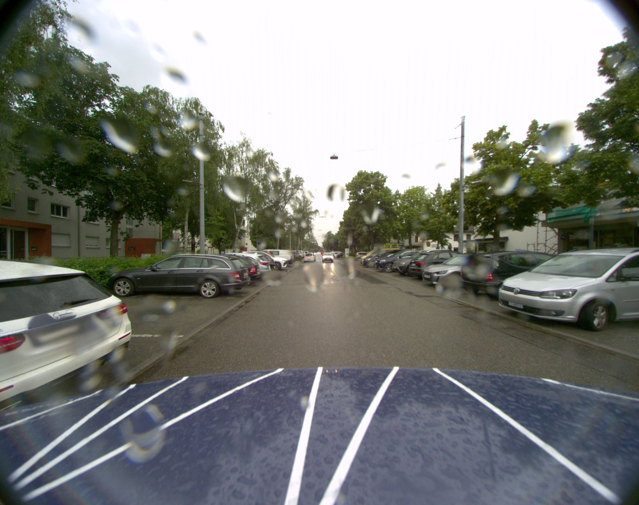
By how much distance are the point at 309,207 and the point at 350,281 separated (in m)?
35.9

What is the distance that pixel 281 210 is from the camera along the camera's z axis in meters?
35.9

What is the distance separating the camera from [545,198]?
15596mm

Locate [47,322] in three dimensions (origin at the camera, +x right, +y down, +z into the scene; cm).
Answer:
(-264, 66, 217)

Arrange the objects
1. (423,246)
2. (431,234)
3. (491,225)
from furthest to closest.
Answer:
(423,246), (431,234), (491,225)

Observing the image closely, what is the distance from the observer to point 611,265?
4744 millimetres

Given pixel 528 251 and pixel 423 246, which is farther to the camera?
pixel 423 246

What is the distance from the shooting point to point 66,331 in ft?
7.40

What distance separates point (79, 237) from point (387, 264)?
29970 millimetres

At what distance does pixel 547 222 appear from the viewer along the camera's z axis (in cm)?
1969

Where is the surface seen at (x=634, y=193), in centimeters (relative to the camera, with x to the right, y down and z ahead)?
(1590, -309, 1137)

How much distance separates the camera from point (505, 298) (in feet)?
18.2

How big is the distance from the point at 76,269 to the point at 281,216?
97.4ft

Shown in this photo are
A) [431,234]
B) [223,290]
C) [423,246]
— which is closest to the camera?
[223,290]

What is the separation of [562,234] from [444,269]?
57.2 feet

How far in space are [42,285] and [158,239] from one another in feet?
119

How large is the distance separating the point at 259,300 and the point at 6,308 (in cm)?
613

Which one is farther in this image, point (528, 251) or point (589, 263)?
point (528, 251)

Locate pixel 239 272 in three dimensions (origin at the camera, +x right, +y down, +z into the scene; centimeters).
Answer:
(-312, 65, 858)

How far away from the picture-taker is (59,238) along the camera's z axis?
2050 cm

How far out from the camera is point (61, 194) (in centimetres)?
1717

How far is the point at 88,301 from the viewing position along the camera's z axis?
8.89ft

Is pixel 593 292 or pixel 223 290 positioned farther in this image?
pixel 223 290
